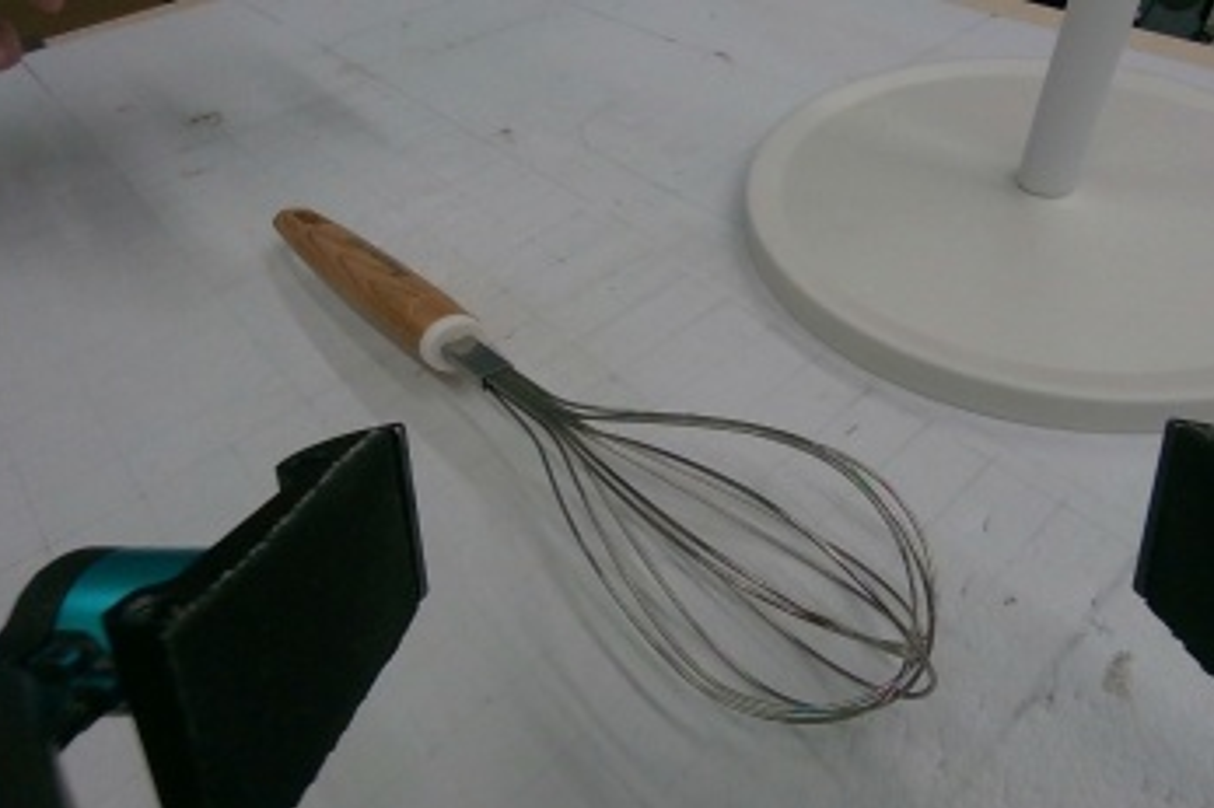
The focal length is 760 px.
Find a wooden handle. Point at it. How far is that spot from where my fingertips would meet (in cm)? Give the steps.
Where the fingertips would meet: pixel (755, 463), depth ~ 11.2 cm
Wooden handle: pixel (414, 313), depth ~ 21.4 cm
Ahead = object depth - fingertip depth = 21.4 - 11.2 = 10.2 cm
Right of the fingertips ~ -8.8 cm
Down from the fingertips ~ -3.6 cm
Straight-line distance = sqrt(ahead**2 + right**2 + down**2) = sqrt(10.2**2 + (-8.8)**2 + (-3.6)**2) = 13.9 cm
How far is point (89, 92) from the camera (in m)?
0.40
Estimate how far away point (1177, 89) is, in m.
0.30
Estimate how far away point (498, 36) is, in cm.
41.7
